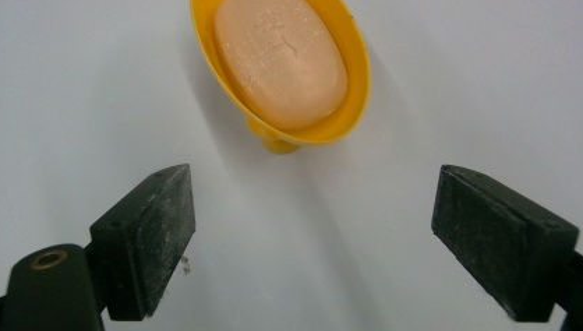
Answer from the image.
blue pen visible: false
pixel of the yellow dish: x=353, y=74
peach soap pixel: x=281, y=56
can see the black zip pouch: false
